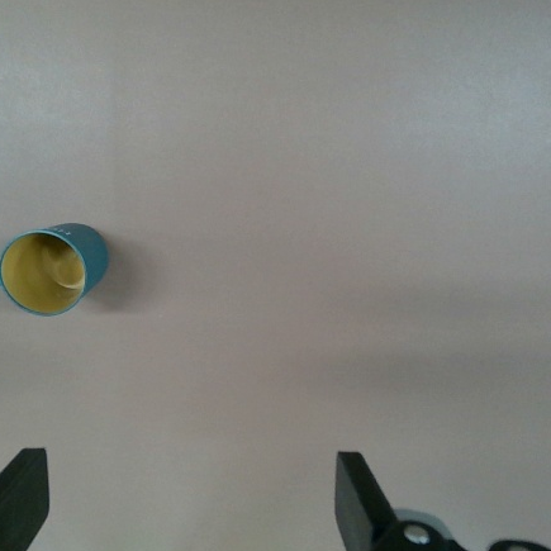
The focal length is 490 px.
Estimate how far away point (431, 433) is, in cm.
59.0
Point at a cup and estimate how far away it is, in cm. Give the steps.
Position in the image: (47, 267)
Edges: (14, 302), (89, 226)
Apparent span = sqrt((89 - 14)**2 + (302 - 226)**2) = 107 px
Real span ~ 11.2 cm
Depth = focal length * real span / apparent span = 490 * 11.2 / 107 = 51.3 cm
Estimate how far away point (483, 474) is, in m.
0.601
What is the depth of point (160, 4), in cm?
49.2
